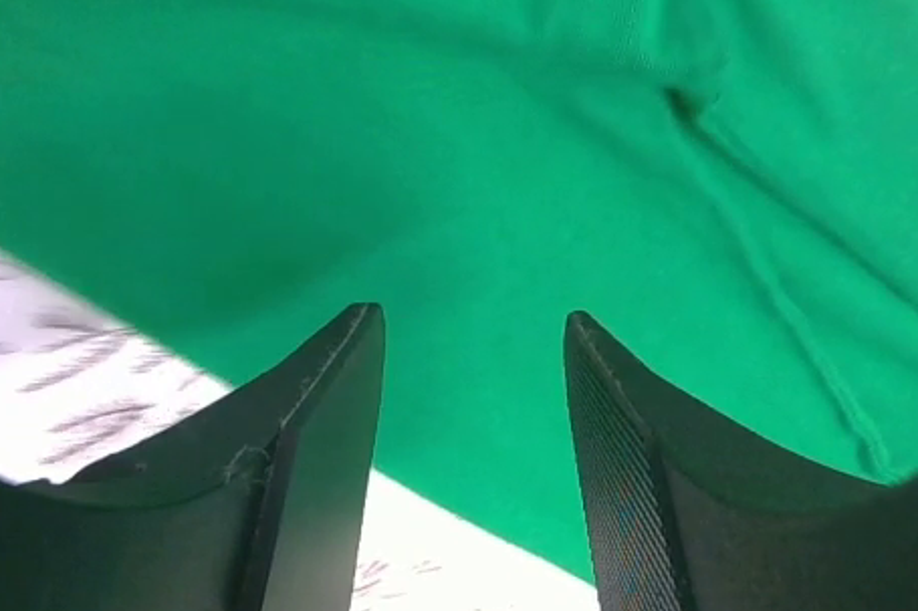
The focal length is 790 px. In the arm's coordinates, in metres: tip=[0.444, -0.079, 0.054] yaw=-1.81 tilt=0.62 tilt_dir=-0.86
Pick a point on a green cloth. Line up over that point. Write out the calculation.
Green cloth: at (721, 45)
Where the gripper would land: (403, 248)
Error right in the picture ≈ 0.080 m
Error up in the picture ≈ 0.042 m
Picture right, in the arm's axes = (cos(yaw), sin(yaw)) = (cos(-1.81), sin(-1.81)) = (-0.237, -0.972)
Picture up, in the arm's axes = (-sin(yaw), cos(yaw)) = (0.972, -0.237)
Move = error right × picture right + error up × picture up = 0.080 × (-0.237, -0.972) + 0.042 × (0.972, -0.237) = (0.022, -0.088) m
New position = tip + move = (0.444, -0.079) + (0.022, -0.088) = (0.466, -0.167) m
Distance to move = √(0.022² + (-0.088)²) = 0.091 m
Lined up before moving (within 0.02 m)? 0.091 ≥ 0.02, so no
